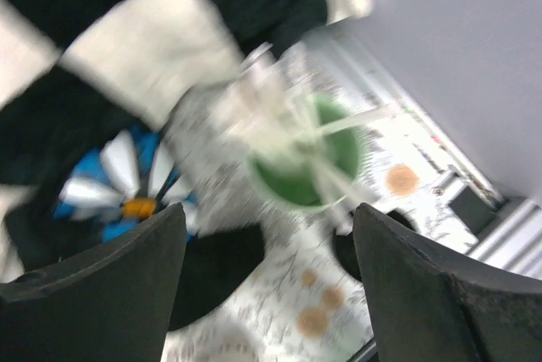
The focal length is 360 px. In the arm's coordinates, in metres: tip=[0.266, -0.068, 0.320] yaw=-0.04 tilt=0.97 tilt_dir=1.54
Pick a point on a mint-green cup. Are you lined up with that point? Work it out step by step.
Mint-green cup: pixel (288, 189)
Going straight down, the gripper lands at: (274, 205)
Gap right in the image ≈ 0.013 m
Gap up in the image ≈ 0.015 m
Image right, in the arm's axes = (cos(yaw), sin(yaw)) = (cos(-0.04), sin(-0.04)) = (0.999, -0.040)
Image up, in the arm's axes = (-sin(yaw), cos(yaw)) = (0.040, 0.999)
Move = gap right × image right + gap up × image up = 0.013 × (0.999, -0.040) + 0.015 × (0.040, 0.999) = (0.014, 0.014) m
Target = tip + move = (0.266, -0.068) + (0.014, 0.014) = (0.280, -0.054) m
Length of the move = √(0.014² + 0.014²) = 0.01980 m
Lined up (within 0.02 m)? 0.01980 < 0.02, so yes
